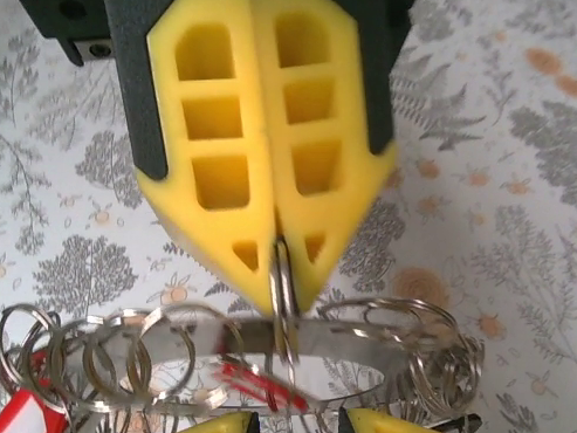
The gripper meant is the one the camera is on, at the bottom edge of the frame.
Which way, and how far, should the hand shift sideways to be centered on the red-tagged key @ (27,428)? Reply in plain English.
The side-to-side move that centers the gripper on the red-tagged key @ (27,428) is 2.7 inches to the left.

how far forward along the gripper's pointing direction is the red-tagged key @ (27,428) relative to the finger tips
Reply in plain English.
The approach-axis offset between the TCP and the red-tagged key @ (27,428) is 0.7 inches.

